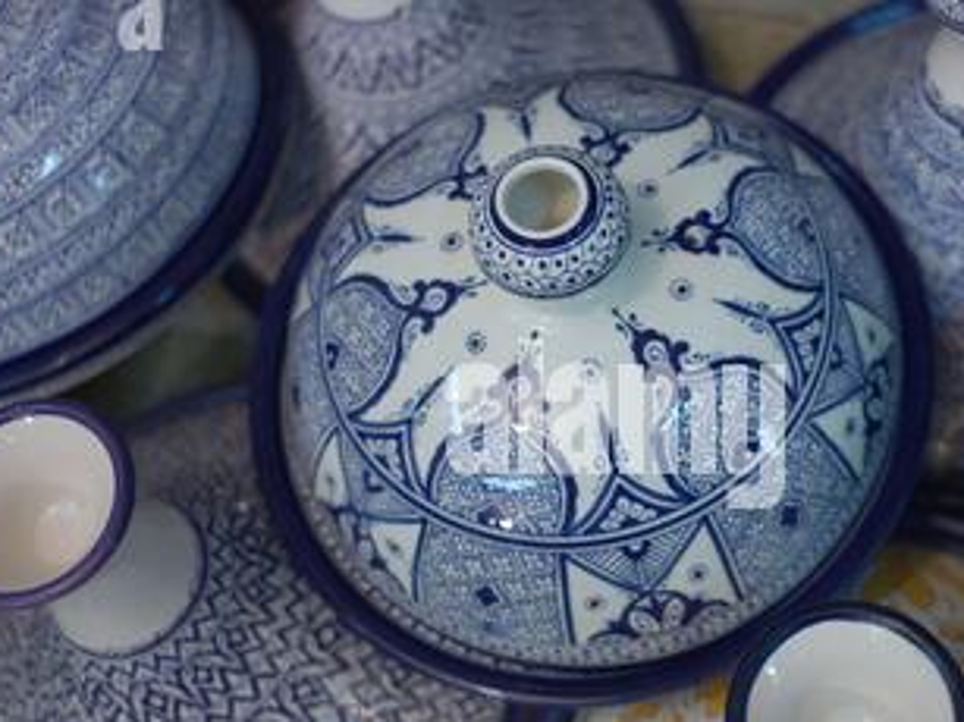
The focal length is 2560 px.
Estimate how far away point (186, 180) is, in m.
1.054
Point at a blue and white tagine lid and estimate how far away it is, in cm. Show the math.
Pixel: (591, 384)
Endpoints: (271, 497), (905, 271)
Apparent size = √((905 - 271)² + (497 - 271)²) = 673 px
Physical size ≈ 25.2 cm
Depth = focal length × physical size / apparent size = 2560 × 25.2 / 673 = 95.9 cm
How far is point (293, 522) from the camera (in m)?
1.017
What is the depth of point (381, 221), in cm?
98.0
